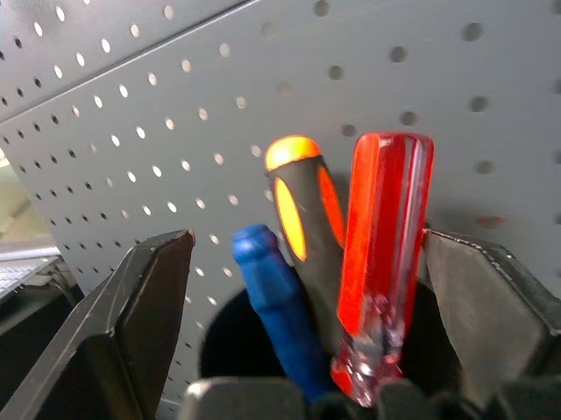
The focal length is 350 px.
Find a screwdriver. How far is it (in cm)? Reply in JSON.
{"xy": [392, 162], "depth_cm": 10.0}
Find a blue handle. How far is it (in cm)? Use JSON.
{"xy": [275, 292], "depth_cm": 13.7}
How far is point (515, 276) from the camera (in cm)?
6.9
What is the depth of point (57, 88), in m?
0.24
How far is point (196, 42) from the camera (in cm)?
18.8
